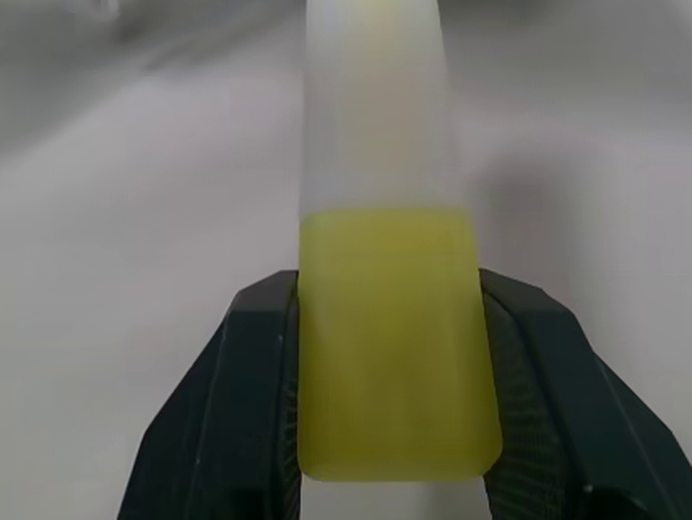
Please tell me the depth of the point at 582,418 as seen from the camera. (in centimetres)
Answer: 6.4
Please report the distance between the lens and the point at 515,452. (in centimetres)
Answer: 7.1
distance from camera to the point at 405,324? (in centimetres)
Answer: 8.1
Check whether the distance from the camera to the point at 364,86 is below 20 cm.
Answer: Yes
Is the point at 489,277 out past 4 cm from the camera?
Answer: Yes
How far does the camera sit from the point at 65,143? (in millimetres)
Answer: 202
